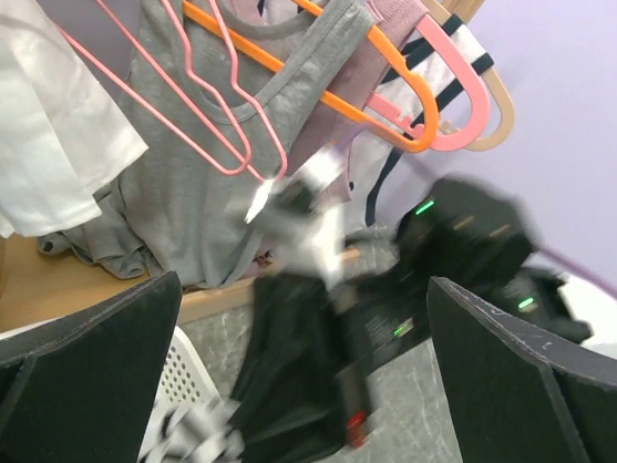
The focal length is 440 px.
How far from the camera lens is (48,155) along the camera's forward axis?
270mm

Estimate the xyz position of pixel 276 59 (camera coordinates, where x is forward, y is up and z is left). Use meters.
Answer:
(0.413, 0.164, 0.030)

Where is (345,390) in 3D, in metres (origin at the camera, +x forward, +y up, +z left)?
(0.228, -0.084, -0.019)

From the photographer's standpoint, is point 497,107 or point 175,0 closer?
point 175,0

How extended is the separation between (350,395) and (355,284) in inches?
2.38

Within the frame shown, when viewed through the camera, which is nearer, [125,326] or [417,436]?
[125,326]

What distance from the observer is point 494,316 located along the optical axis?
103 millimetres

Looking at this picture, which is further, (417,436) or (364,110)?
(417,436)

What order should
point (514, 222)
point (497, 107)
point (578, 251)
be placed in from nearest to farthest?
1. point (514, 222)
2. point (497, 107)
3. point (578, 251)

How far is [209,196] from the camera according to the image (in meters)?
0.50

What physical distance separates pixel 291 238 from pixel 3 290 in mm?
448

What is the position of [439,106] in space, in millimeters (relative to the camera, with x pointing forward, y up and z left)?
(525, 152, -160)

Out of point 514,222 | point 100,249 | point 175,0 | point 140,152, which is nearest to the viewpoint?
point 514,222

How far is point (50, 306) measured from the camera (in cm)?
52.4

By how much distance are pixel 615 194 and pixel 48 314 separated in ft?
2.86

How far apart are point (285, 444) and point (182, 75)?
0.36 m

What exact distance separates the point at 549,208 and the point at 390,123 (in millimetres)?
506

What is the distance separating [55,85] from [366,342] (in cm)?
24.5

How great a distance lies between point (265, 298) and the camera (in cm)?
25.1

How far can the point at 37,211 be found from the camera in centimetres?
28.5

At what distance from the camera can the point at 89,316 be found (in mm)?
102

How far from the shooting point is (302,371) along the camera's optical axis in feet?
0.76

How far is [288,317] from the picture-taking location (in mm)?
230
